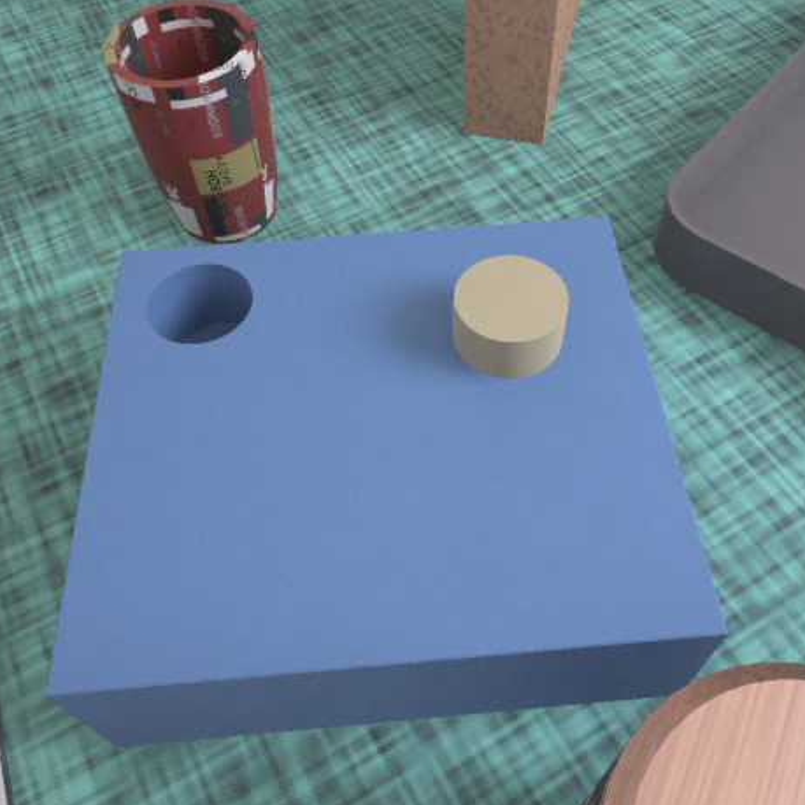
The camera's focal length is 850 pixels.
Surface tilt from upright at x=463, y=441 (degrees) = 90
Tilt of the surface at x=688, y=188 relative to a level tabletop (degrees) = 89
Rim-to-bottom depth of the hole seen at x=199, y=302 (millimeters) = 30
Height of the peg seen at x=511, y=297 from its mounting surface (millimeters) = 18
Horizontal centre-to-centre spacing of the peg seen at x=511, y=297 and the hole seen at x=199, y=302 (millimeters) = 99
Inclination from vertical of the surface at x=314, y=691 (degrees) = 0
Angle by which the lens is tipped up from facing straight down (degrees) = 34
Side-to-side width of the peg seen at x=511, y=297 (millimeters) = 33
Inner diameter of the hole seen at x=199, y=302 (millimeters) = 34
